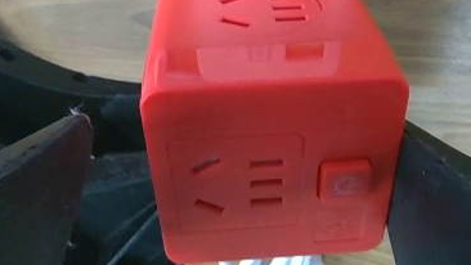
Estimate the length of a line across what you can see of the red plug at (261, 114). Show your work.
True size ≈ 5.6 cm
Opposite edges: (143, 123), (405, 105)
Size in pixels = √((405 - 143)² + (123 - 105)²) = 263 px
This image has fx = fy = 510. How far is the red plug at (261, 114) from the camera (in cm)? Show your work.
Depth = focal length · true size / size in pixels = 510 · 5.6 / 263 = 10.9 cm
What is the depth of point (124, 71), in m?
0.392
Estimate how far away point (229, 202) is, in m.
0.121
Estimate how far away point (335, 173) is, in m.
0.116
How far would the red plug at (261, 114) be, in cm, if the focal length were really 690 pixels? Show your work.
Depth = focal length · true size / size in pixels = 690 · 5.6 / 263 = 14.7 cm
